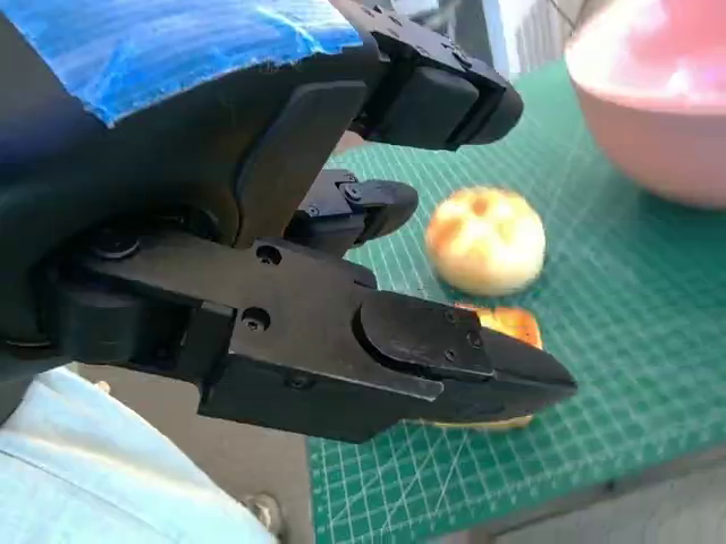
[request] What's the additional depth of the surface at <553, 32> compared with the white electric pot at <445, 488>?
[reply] This image doesn't seem to have a white electric pot in it.
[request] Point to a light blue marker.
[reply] There isn't a light blue marker in this view.
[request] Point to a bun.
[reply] <487, 238>
